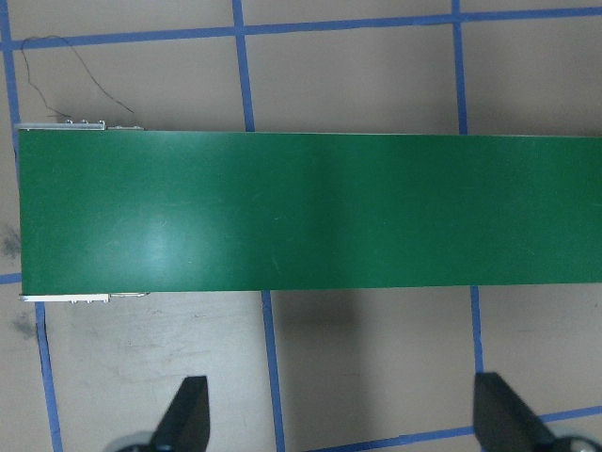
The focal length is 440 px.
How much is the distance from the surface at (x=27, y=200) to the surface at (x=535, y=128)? 0.546 metres
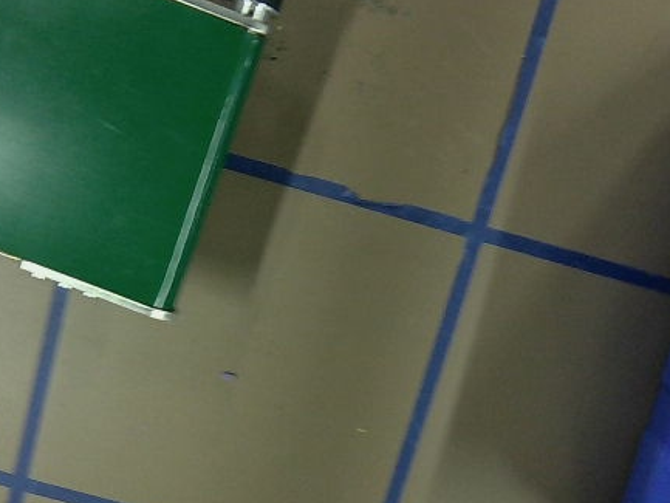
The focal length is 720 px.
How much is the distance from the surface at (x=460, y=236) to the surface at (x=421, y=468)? 0.151 metres
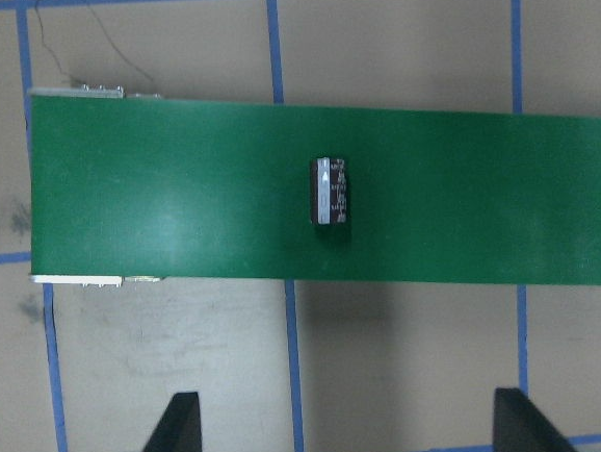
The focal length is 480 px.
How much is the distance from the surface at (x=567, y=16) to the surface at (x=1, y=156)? 0.582 metres
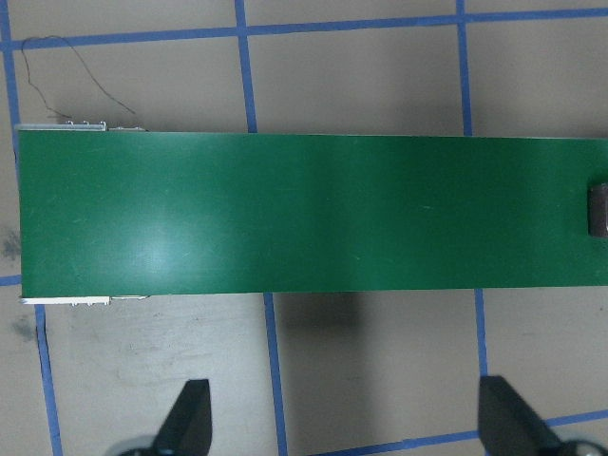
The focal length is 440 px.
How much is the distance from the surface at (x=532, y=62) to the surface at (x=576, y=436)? 0.454 metres
